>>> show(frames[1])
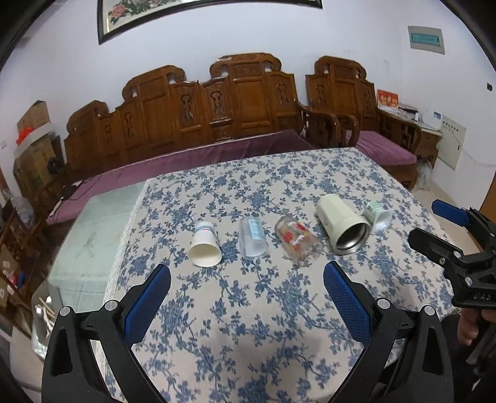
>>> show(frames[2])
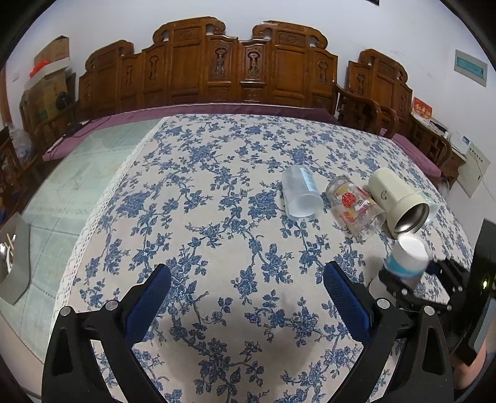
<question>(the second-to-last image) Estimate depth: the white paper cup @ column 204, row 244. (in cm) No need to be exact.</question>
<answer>about 37 cm</answer>
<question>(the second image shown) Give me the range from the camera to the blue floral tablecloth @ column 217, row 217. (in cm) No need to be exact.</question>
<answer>about 29 cm</answer>
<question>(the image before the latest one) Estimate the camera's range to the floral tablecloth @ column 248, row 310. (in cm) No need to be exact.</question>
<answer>about 31 cm</answer>
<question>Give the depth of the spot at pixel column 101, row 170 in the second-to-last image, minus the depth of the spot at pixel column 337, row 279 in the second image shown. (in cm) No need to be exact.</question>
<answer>118 cm</answer>
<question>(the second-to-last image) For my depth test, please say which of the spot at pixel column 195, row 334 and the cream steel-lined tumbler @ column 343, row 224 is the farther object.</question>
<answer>the cream steel-lined tumbler @ column 343, row 224</answer>
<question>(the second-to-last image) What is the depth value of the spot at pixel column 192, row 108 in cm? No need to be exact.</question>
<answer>about 120 cm</answer>
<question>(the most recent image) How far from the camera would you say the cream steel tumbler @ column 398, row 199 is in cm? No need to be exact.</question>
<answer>about 25 cm</answer>
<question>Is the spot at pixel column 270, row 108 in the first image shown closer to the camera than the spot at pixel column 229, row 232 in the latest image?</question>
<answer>no</answer>
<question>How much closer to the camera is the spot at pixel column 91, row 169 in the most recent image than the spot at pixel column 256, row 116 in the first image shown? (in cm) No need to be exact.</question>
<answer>89 cm</answer>
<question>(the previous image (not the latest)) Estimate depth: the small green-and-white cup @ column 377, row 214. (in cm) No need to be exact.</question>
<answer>about 39 cm</answer>
